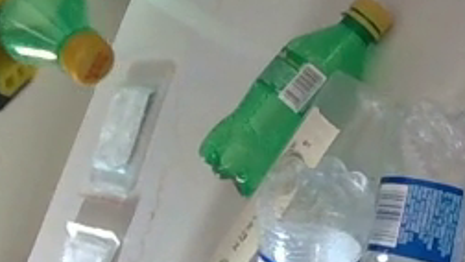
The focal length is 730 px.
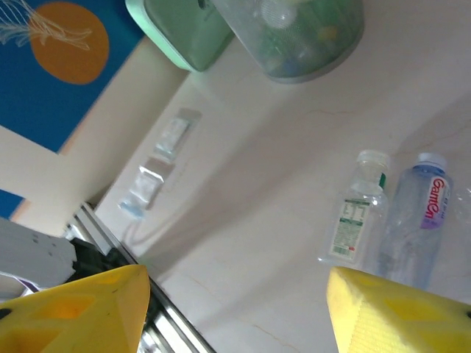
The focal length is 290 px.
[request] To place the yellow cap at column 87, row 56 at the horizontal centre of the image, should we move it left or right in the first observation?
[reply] right
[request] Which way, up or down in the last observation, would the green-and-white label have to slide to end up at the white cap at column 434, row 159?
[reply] up
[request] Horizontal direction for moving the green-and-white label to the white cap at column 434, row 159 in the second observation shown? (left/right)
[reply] right
